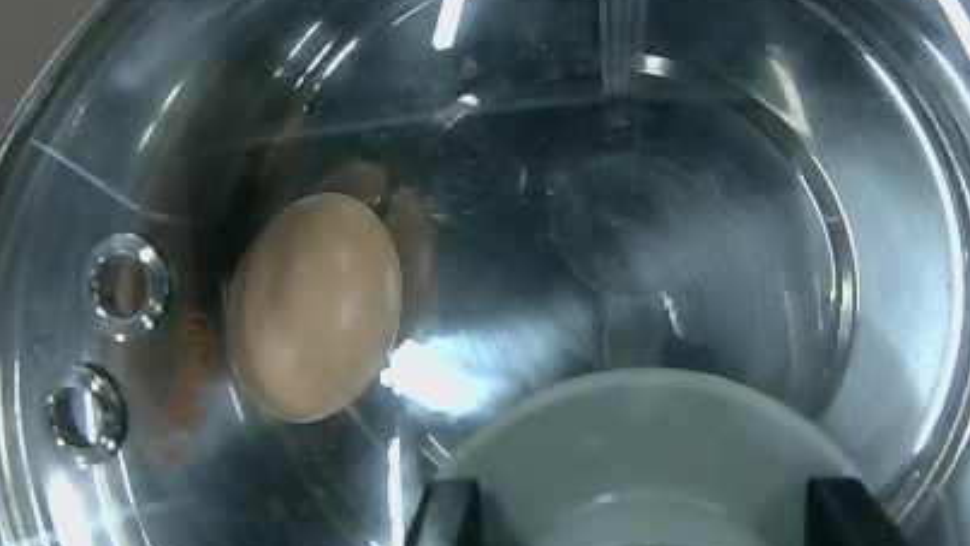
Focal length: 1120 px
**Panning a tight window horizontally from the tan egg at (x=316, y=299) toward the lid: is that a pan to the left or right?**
Right

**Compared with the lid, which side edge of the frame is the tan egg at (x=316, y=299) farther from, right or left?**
Right

